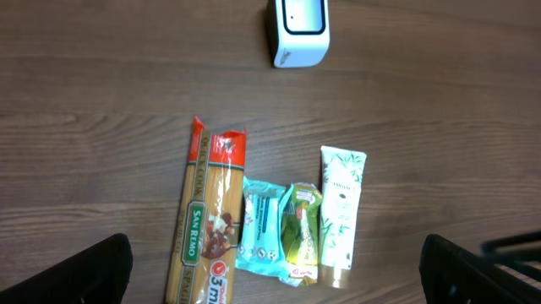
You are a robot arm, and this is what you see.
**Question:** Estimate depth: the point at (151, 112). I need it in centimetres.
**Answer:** Around 40.4 cm

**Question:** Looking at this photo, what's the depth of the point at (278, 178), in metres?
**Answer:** Around 0.433 m

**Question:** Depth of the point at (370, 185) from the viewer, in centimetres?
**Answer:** Around 47.4 cm

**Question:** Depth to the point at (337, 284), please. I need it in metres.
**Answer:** Around 0.374 m

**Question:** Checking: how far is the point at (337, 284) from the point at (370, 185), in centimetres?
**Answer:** Around 17.9 cm

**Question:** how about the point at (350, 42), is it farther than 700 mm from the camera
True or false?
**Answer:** False

